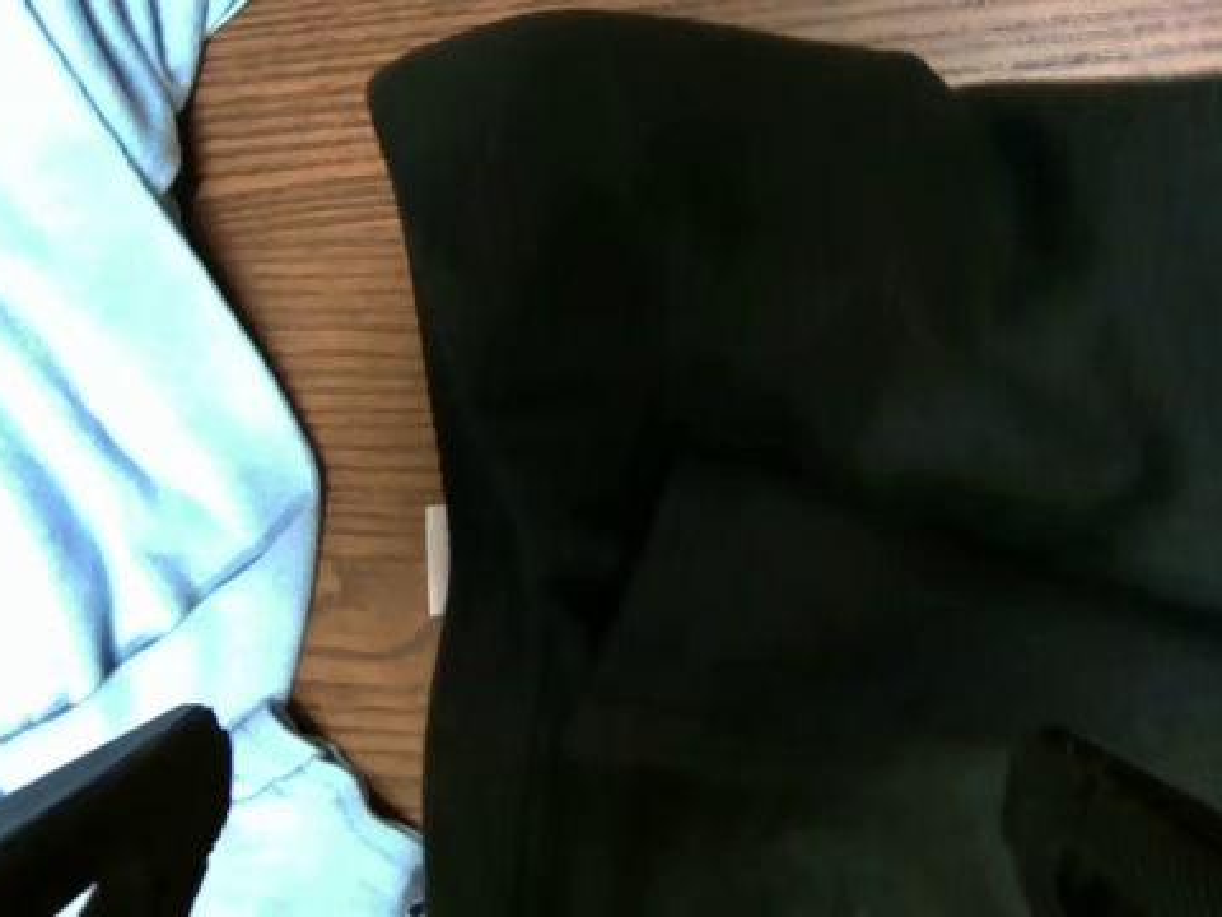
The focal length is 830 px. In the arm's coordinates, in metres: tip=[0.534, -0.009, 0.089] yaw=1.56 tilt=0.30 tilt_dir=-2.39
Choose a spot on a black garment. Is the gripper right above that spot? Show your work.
Black garment: pixel (933, 368)
Where the gripper would land: (702, 520)
Offset right in the picture ≈ 0.045 m
Offset up in the picture ≈ 0.034 m
Picture right, in the arm's axes = (cos(yaw), sin(yaw)) = (cos(1.56), sin(1.56)) = (0.011, 1.000)
Picture up, in the arm's axes = (-sin(yaw), cos(yaw)) = (-1.000, 0.011)
Move = offset right × picture right + offset up × picture up = 0.045 × (0.011, 1.000) + 0.034 × (-1.000, 0.011) = (-0.034, 0.045) m
New position = tip + move = (0.534, -0.009) + (-0.034, 0.045) = (0.500, 0.036) m
Length of the move = √((-0.034)² + 0.045²) = 0.056 m
Lined up (within 0.02 m)? 0.056 ≥ 0.02, so no
